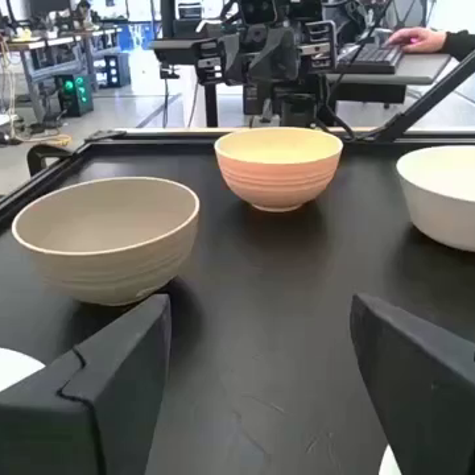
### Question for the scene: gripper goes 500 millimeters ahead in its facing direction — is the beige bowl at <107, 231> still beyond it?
no

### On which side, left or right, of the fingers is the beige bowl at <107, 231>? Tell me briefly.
Pretty sure it's left.

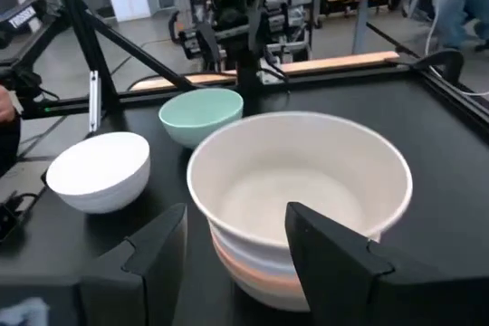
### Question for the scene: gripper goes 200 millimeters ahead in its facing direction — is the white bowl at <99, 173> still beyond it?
yes

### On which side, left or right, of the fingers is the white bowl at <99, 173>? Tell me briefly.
Pretty sure it's left.

